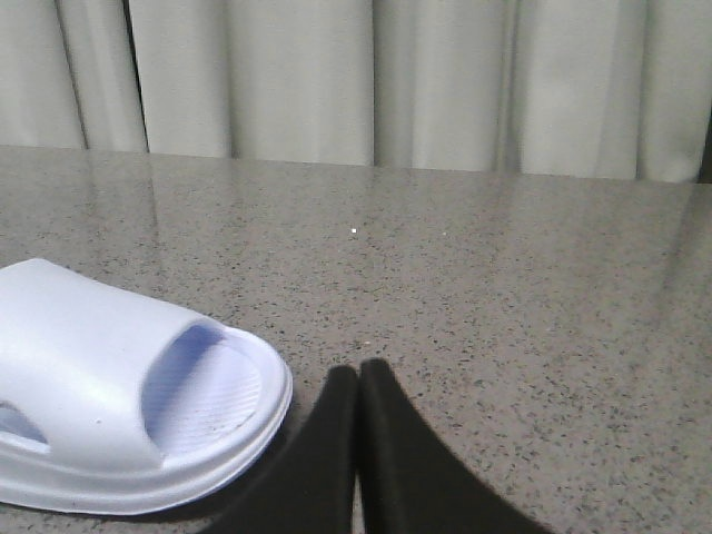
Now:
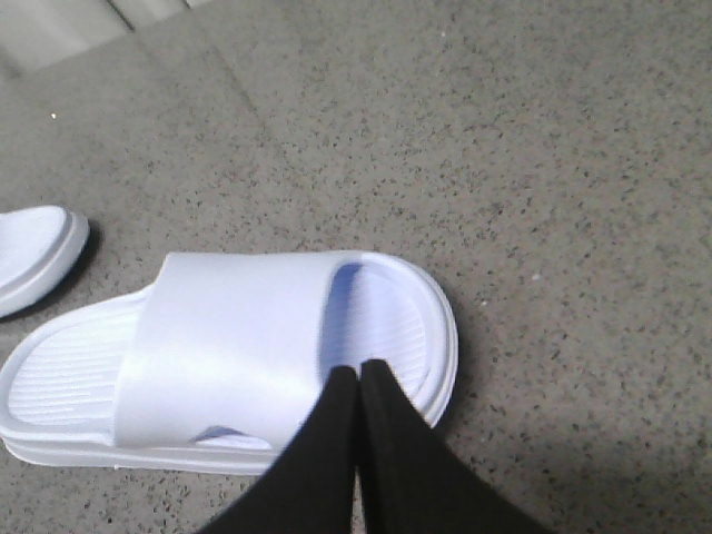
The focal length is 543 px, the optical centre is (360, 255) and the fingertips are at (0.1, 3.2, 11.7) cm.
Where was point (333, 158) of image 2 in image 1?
[227, 275]
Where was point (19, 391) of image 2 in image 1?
out of view
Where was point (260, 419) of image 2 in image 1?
[59, 408]
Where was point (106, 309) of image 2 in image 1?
out of view
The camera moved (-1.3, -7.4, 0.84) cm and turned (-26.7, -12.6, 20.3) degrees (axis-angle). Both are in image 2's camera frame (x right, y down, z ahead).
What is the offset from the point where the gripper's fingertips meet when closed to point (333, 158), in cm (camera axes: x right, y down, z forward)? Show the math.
Match in image 1: (227, 275)
Lens distortion: small
Corrected for the turn = (227, 275) rotated by (26.7, 12.6, -20.3) degrees = (312, 43)
Disparity in y = 43 - 158 = -115 px
Pixels from centre = 43 - 255 = -212 px
Depth = (focal length × move down - pixels from centre × move ahead) / disparity = (543 × (-7.4) - (-212) × 0.84) / (-115) = (-4018.2 - (-178.08)) / (-115) = -3840.12 / (-115) = 33.4 cm
Right of the camera = (x - centre x) × depth / focal length = (333 - 360) × 33.4 / 543 = -1.7 cm
Down from the camera = (y - centre y) × depth / focal length = (158 - 255) × 33.4 / 543 = -6.0 cm
From the fingertips = (right, down, depth) - fingertips = (-1.7, -6.0, 33.4) - (0.1, 3.2, 11.7) = (-1.8, -9.2, 21.7) cm
Between the fingers? no
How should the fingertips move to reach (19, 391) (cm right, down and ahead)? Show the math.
Match in image 1: out of view, so can't triangulate
Depth ≈ 27.0 cm
Right of the camera ≈ -16.7 cm
Down from the camera ≈ 6.7 cm
From the fingertips = (right, down, depth) - fingertips = (-16.7, 6.7, 27.0) - (0.1, 3.2, 11.7) = (-16.8, 3.5, 15.3) cm
Between the fingers? no
